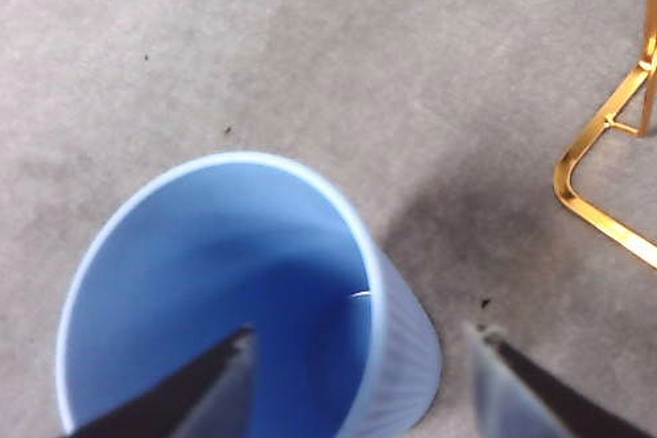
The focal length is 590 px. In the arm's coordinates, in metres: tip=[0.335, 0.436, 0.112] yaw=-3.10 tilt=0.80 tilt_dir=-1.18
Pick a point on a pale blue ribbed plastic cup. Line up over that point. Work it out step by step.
Pale blue ribbed plastic cup: at (239, 238)
Spot straight below the gripper: (410, 362)
Offset right in the image ≈ -0.048 m
Offset up in the image ≈ 0.035 m
Image right, in the arm's axes = (cos(yaw), sin(yaw)) = (cos(-3.10), sin(-3.10)) = (-0.999, -0.042)
Image up, in the arm's axes = (-sin(yaw), cos(yaw)) = (0.042, -0.999)
Move = offset right × image right + offset up × image up = -0.048 × (-0.999, -0.042) + 0.035 × (0.042, -0.999) = (0.049, -0.033) m
Goal = tip + move = (0.335, 0.436) + (0.049, -0.033) = (0.384, 0.403) m
Distance to move = √(0.049² + (-0.033)²) = 0.059 m
Lined up to begin with (within 0.02 m)? 0.059 ≥ 0.02, so no
